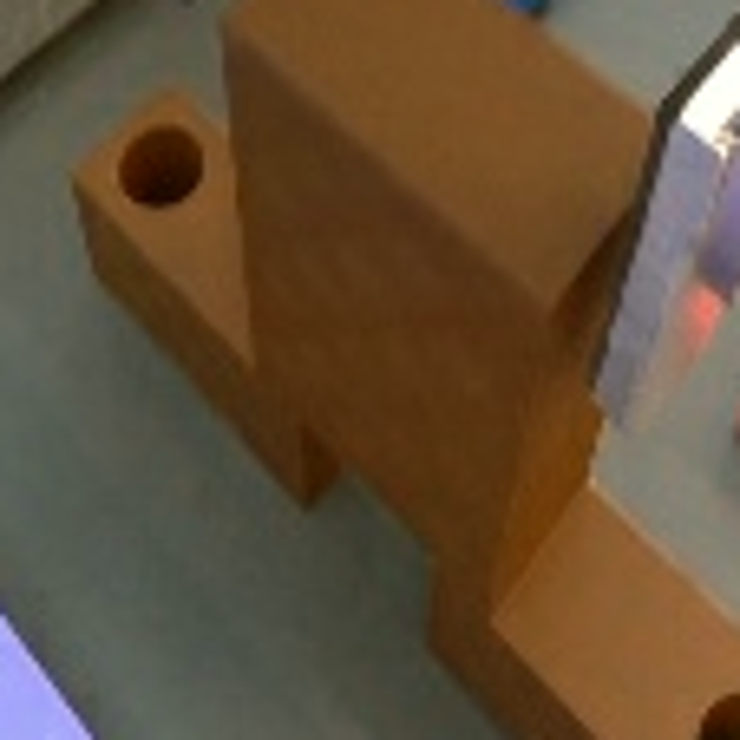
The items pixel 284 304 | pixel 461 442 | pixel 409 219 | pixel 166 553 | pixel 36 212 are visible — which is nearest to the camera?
pixel 409 219

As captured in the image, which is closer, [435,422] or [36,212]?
[435,422]

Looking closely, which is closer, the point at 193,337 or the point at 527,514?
the point at 527,514

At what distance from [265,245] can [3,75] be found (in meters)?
0.133

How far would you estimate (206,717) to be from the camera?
207 mm

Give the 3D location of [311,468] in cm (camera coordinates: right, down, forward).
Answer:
(-1.3, 1.5, 21.7)

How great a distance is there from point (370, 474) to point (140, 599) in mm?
59

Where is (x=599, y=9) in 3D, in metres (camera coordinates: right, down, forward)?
(0.067, -0.079, 0.298)

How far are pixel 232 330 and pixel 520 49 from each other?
86mm

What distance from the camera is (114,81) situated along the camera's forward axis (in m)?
0.281

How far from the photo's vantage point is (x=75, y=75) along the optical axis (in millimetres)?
282

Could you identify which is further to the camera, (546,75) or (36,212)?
(36,212)

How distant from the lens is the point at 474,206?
0.134 meters

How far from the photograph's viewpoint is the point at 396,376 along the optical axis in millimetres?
163

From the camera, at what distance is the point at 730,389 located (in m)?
0.243

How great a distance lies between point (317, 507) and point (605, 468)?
0.214ft

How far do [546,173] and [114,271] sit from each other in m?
0.133

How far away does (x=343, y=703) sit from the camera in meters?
0.208

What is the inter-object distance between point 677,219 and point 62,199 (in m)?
0.186

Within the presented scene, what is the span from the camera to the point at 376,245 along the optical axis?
149 mm

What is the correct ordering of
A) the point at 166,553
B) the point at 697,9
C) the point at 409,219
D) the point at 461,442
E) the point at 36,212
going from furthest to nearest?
the point at 697,9, the point at 36,212, the point at 166,553, the point at 461,442, the point at 409,219

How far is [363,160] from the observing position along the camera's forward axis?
5.50 inches

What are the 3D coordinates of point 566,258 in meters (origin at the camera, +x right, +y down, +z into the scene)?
(0.025, -0.011, 0.130)
